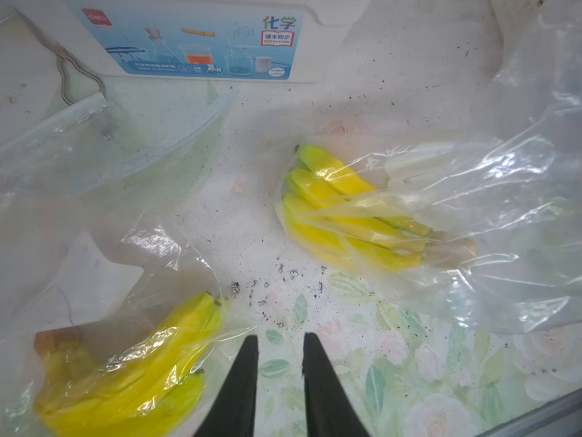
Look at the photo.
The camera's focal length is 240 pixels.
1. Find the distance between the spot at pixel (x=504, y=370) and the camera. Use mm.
I'd say 324 millimeters.
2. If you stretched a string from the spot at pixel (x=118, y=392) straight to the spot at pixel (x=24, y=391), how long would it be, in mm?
~146 millimeters
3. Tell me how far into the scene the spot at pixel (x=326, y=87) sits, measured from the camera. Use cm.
I'd estimate 31.1 centimeters.
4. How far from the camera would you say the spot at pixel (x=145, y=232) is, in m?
Roughly 0.271 meters from the viewpoint.
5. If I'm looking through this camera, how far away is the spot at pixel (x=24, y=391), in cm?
Estimated at 24.8 centimeters.
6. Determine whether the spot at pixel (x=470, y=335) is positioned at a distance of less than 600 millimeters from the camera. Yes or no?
Yes.
